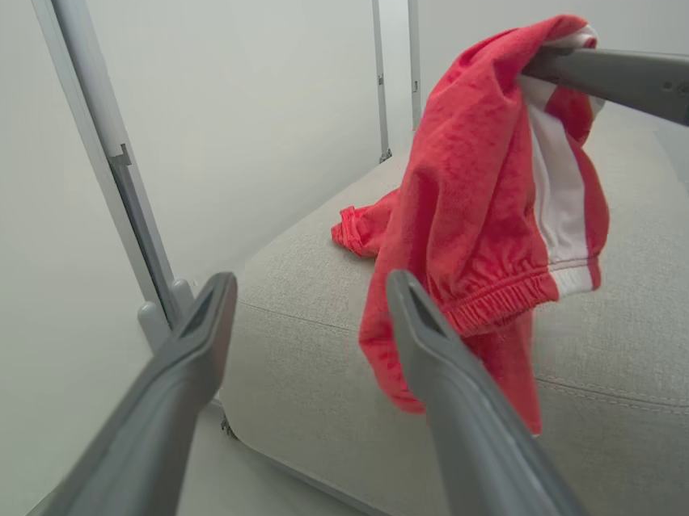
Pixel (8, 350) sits 47.3 cm from the camera.
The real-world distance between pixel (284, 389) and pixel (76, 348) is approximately 35.4 cm.
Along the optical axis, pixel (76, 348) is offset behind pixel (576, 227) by 35.9 cm.
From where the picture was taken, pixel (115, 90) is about 57.1 cm away.
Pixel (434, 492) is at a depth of 37.5 cm.
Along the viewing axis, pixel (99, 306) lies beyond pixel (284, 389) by 15.5 cm.
